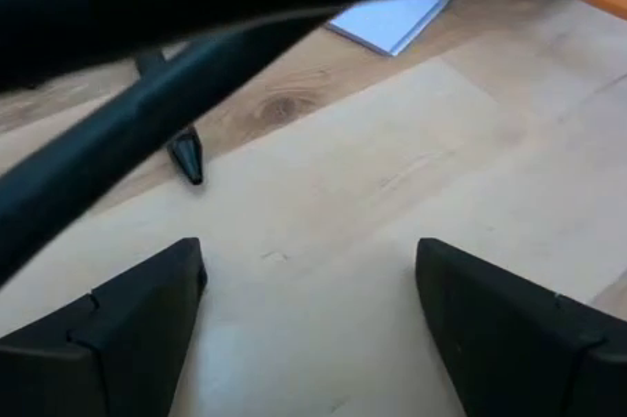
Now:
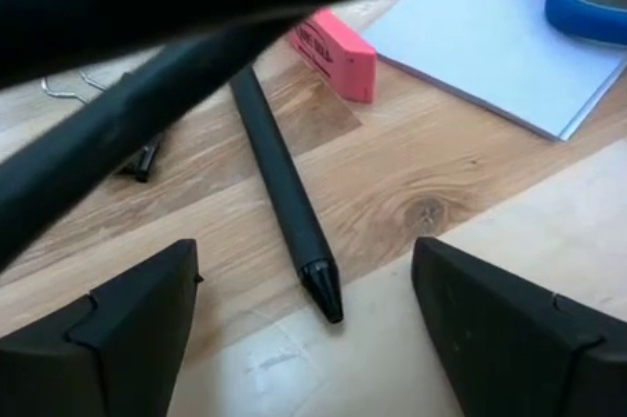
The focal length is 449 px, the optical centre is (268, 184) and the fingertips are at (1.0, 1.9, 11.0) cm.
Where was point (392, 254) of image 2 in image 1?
[249, 138]
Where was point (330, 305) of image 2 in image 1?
[193, 171]
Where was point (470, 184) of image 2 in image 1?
[317, 87]
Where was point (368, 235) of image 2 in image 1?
[231, 126]
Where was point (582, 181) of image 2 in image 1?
[405, 84]
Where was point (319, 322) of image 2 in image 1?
[186, 187]
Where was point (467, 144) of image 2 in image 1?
[318, 58]
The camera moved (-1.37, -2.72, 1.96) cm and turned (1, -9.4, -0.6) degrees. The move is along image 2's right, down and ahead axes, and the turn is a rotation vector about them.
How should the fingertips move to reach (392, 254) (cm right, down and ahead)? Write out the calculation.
Same point in image 1: (249, 138)
Lens distortion: small
Corrected for the turn = (249, 138) rotated by (-1, 9.4, 0.6) degrees = (323, 146)
Disparity in y = 146 - 254 = -108 px
Pixels from centre = 146 - 184 = -38 px
Depth = (focal length · move down - pixels from centre · move ahead) / disparity = (449 · (-2.72) - (-38) · 1.96) / (-108) = (-1221.28 - (-74.48)) / (-108) = -1146.8 / (-108) = 10.6 cm
Right of the camera = (x - centre x) · depth / focal length = (392 - 268) · 10.6 / 449 = 2.9 cm
Down from the camera = (y - centre y) · depth / focal length = (254 - 184) · 10.6 / 449 = 1.7 cm
Offset = (right, down, depth) - fingertips = (2.9, 1.7, 10.6) - (1.0, 1.9, 11.0) = (1.9, -0.2, -0.4) cm
Between the fingers? yes
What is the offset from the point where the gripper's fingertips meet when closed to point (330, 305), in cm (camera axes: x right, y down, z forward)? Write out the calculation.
Same point in image 1: (193, 171)
Lens distortion: small
Corrected for the turn = (193, 171) rotated by (-1, 9.4, 0.6) degrees = (267, 179)
Disparity in y = 179 - 305 = -126 px
Pixels from centre = 179 - 184 = -5 px
Depth = (focal length · move down - pixels from centre · move ahead) / disparity = (449 · (-2.72) - (-5) · 1.96) / (-126) = (-1221.28 - (-9.8)) / (-126) = -1211.48 / (-126) = 9.6 cm
Right of the camera = (x - centre x) · depth / focal length = (330 - 268) · 9.6 / 449 = 1.3 cm
Down from the camera = (y - centre y) · depth / focal length = (305 - 184) · 9.6 / 449 = 2.6 cm
Offset = (right, down, depth) - fingertips = (1.3, 2.6, 9.6) - (1.0, 1.9, 11.0) = (0.3, 0.7, -1.4) cm
Between the fingers? yes
